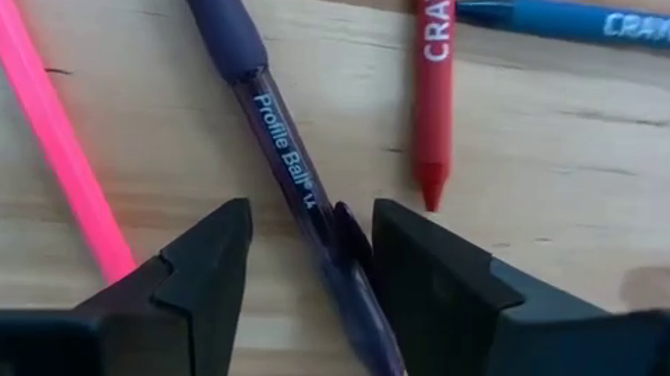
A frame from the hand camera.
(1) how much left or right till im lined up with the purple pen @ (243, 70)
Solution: 1.7 cm left
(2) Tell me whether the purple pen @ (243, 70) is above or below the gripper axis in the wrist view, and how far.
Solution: 3.7 cm up
